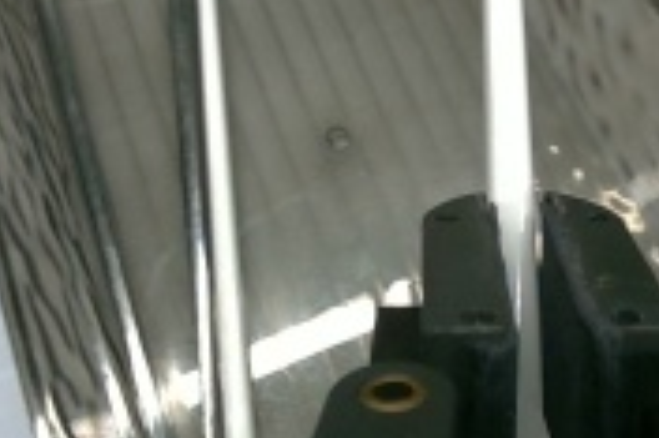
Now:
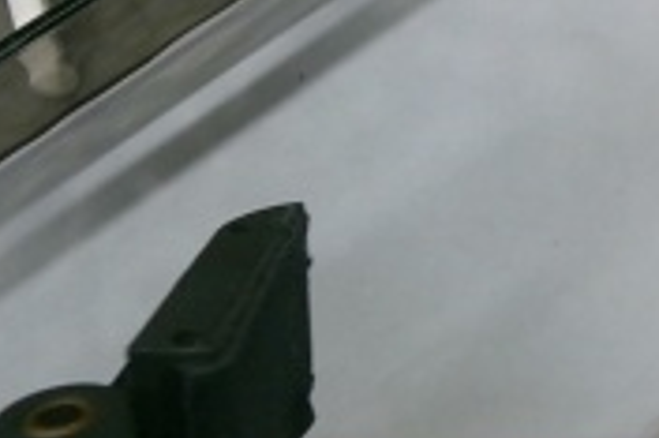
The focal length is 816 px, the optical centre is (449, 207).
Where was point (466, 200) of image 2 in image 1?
out of view
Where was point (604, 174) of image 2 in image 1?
out of view
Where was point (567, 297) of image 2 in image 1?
out of view
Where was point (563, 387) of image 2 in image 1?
out of view
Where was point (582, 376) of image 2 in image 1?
out of view
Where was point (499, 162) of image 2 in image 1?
out of view
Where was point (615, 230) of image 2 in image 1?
out of view
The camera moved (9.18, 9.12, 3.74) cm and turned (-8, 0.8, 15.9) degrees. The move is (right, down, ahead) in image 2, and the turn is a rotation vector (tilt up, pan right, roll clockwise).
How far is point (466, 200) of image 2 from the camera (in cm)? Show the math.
Same point in image 1: out of view, so can't triangulate
Estimated depth ≈ 16.8 cm
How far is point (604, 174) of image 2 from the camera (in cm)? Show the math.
Same point in image 1: out of view, so can't triangulate
Estimated depth ≈ 17.0 cm
